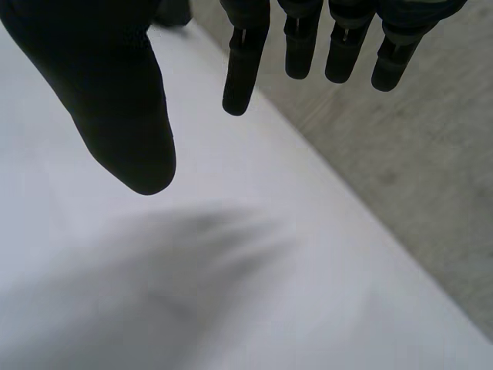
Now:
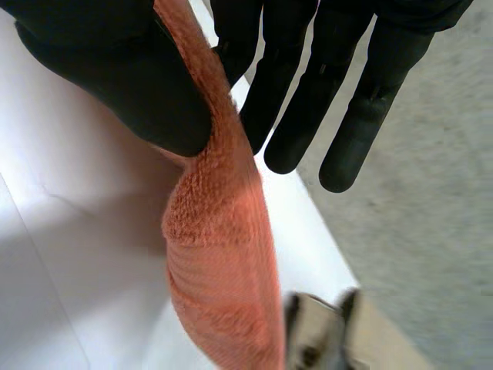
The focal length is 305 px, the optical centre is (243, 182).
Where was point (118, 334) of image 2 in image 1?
out of view
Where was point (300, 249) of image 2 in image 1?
[429, 325]
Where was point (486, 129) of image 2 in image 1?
out of view
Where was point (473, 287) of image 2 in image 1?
out of view
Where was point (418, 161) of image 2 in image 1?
out of view
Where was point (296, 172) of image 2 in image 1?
[385, 230]
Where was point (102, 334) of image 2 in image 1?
out of view
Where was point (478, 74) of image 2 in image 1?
out of view
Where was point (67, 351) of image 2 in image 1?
out of view
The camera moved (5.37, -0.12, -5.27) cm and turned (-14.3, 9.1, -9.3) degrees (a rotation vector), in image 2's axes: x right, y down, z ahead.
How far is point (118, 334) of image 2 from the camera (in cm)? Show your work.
Same point in image 1: out of view, so can't triangulate
Depth ≈ 22.2 cm
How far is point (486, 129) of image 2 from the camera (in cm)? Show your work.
Same point in image 1: out of view, so can't triangulate
Depth ≈ 50.9 cm
